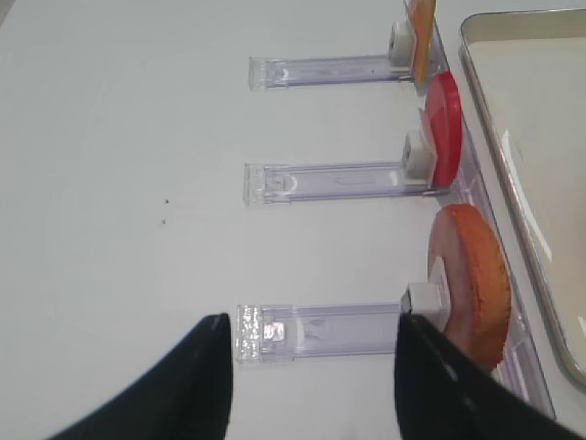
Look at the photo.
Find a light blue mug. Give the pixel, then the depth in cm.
I don't see a light blue mug.
need to line the fingers up with the upright orange bun at (471, 286), which way, left or right? Answer in a sentence.
The answer is right.
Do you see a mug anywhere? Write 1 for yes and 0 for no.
0
